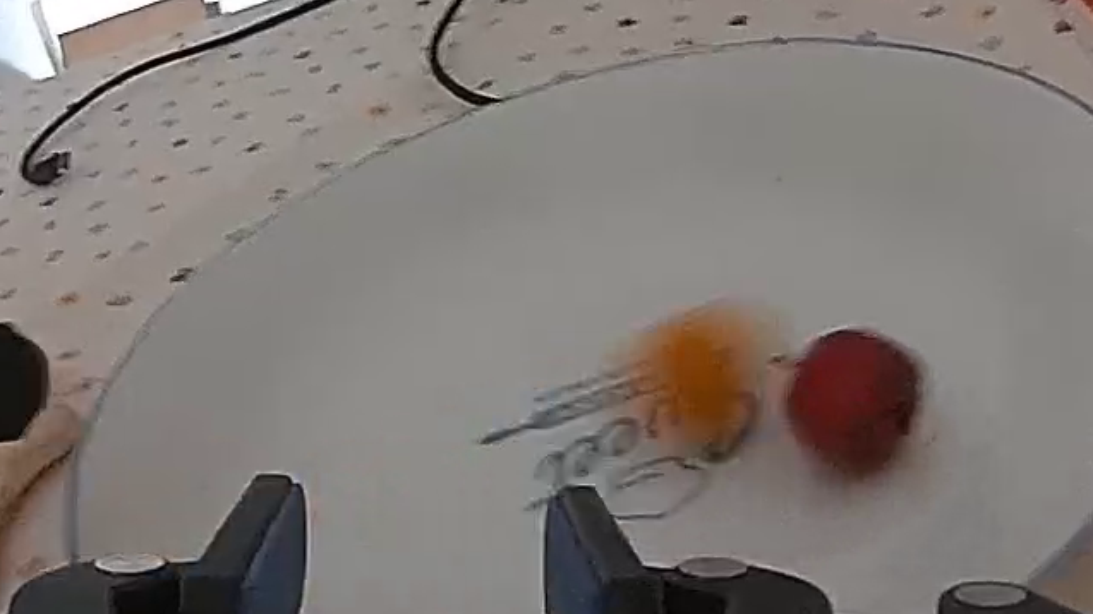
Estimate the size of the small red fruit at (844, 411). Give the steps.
Physical span ≈ 2.3 cm
Opposite edges: (815, 455), (891, 341)
Apparent span = √((891 − 815)² + (455 − 341)²) = 137 px
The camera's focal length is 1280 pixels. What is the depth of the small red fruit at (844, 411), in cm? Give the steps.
Distance = focal length × physical span / apparent span = 1280 × 2.3 / 137 = 21.5 cm
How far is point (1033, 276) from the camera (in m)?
0.21
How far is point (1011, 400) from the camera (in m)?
0.20
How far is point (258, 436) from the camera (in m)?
0.26
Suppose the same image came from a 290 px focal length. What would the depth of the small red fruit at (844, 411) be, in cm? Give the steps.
Distance = focal length × physical span / apparent span = 290 × 2.3 / 137 = 4.9 cm
